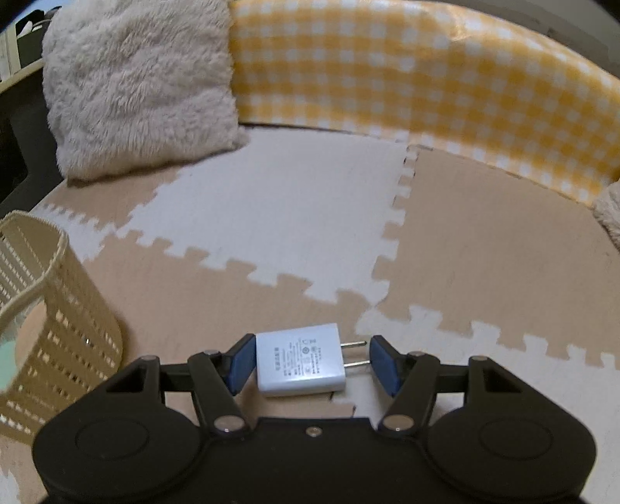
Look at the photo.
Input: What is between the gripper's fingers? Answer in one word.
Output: Charger
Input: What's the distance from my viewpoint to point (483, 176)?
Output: 32.7 cm
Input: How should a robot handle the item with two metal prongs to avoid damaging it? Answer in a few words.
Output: Grip the plastic body, not the prongs
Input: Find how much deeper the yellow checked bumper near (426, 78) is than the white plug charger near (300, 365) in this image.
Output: 15.3 cm
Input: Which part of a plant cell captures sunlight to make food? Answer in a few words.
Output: The chloroplast
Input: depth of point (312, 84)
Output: 35.8 cm
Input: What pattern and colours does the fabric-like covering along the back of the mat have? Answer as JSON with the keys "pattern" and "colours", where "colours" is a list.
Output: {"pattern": "checked", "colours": ["yellow", "white"]}
